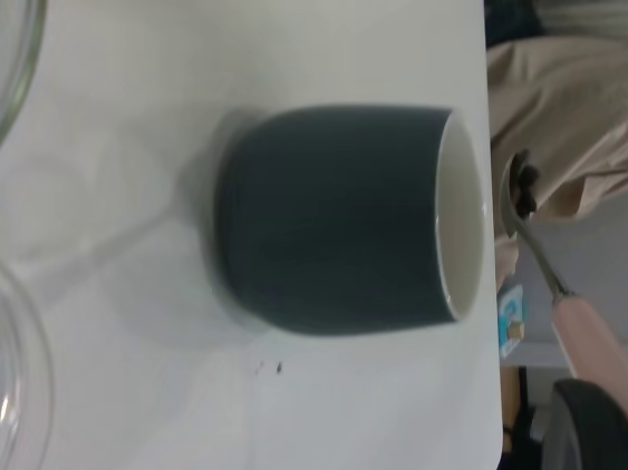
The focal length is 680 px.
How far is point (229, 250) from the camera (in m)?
0.258
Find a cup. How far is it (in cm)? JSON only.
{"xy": [348, 206], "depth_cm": 23.6}
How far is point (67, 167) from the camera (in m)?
0.197
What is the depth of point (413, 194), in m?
0.228
